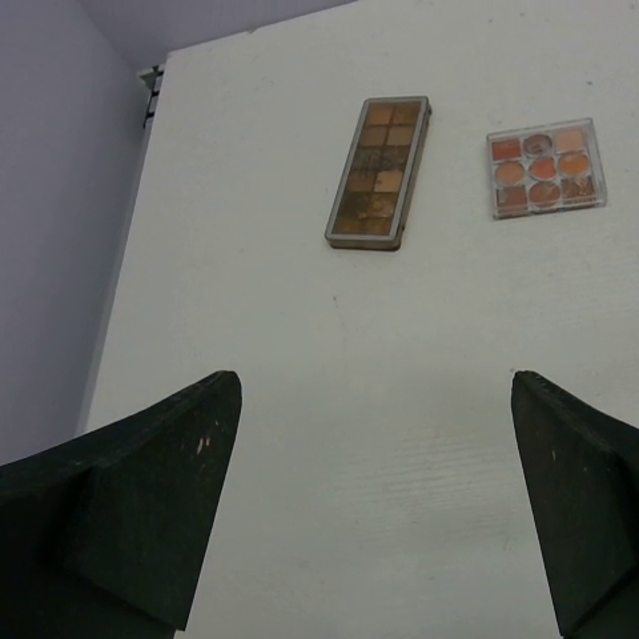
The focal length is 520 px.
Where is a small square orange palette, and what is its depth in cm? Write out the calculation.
Pixel: (545, 167)
Edges: (492, 175), (600, 161)
Span in pixels = sqrt((600 - 492)^2 + (175 - 161)^2) = 109 px
Physical span ≈ 6.8 cm
Distance from the camera = focal length * physical span / span in pixels = 520 * 6.8 / 109 = 32.4 cm
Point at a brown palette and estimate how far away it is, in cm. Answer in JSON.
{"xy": [377, 185], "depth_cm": 36.2}
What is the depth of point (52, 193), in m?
0.403
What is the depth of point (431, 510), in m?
0.270
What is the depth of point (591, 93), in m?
0.360
